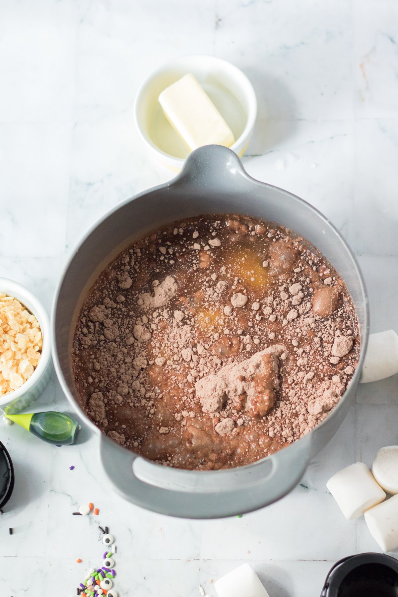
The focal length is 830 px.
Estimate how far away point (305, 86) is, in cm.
72.8
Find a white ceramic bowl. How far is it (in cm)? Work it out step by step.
Location: (216, 88)
Opposite edges: (136, 125), (251, 85)
Span in pixels = √((251 − 136)² + (125 − 85)²) = 122 px
True span ≈ 10.4 cm
Depth = focal length × true span ÷ span in pixels = 830 × 10.4 ÷ 122 = 70.8 cm
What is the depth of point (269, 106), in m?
0.724
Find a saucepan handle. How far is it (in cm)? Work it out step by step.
Location: (204, 484)
Opposite edges: (111, 482), (300, 477)
Span in pixels = √((300 − 111)² + (482 − 477)²) = 189 px
True span ≈ 12.3 cm
Depth = focal length × true span ÷ span in pixels = 830 × 12.3 ÷ 189 = 54.0 cm
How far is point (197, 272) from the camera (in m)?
0.633
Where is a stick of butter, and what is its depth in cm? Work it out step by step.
Location: (194, 114)
Opposite edges: (169, 86), (227, 147)
Span in pixels = √((227 − 169)² + (147 − 86)²) = 84 px
True span ≈ 6.9 cm
Depth = focal length × true span ÷ span in pixels = 830 × 6.9 ÷ 84 = 68.2 cm
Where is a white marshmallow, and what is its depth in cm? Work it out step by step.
Location: (355, 490)
Opposite edges: (342, 470), (367, 509)
Span in pixels = √((367 − 342)² + (509 − 470)²) = 46 px
True span ≈ 3.6 cm
Depth = focal length × true span ÷ span in pixels = 830 × 3.6 ÷ 46 = 65.0 cm
